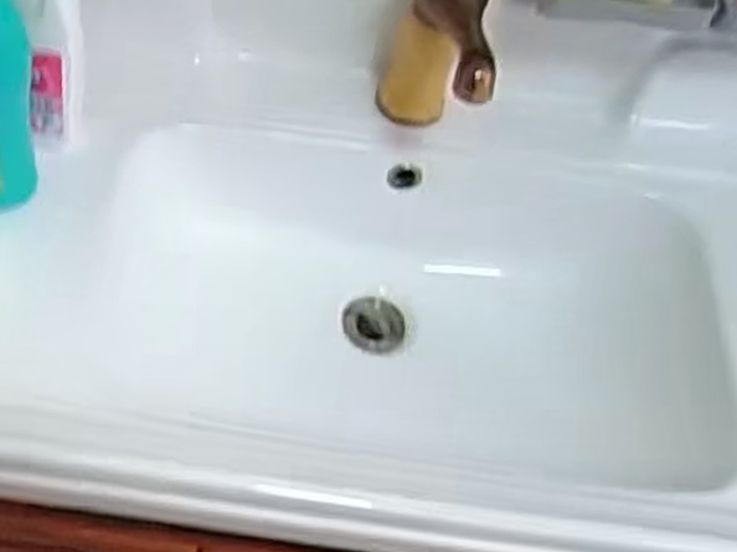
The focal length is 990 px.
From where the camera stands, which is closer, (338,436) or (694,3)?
(694,3)

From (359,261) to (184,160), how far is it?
19.5cm

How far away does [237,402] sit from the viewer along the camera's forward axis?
0.955 m

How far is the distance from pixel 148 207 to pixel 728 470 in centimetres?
52.2

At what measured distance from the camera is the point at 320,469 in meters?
0.958

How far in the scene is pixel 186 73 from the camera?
904mm

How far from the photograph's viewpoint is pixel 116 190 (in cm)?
87.1

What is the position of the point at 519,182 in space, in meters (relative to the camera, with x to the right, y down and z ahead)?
(0.129, -0.083, 0.932)

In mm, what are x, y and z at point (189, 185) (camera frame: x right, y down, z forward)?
(-167, -84, 903)

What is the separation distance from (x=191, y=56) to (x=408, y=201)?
0.242 metres

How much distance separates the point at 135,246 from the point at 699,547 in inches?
20.65

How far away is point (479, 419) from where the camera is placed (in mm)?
937

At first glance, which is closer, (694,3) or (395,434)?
(694,3)

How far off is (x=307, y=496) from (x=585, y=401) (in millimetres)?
266

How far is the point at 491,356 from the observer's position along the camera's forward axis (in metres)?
0.934

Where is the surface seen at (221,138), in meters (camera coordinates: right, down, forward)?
(-0.136, -0.126, 0.898)

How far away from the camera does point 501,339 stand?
93.2 cm

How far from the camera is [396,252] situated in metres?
0.955

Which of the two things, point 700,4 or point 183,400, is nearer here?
point 700,4

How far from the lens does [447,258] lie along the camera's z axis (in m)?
0.947

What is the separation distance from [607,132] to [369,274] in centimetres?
25.6
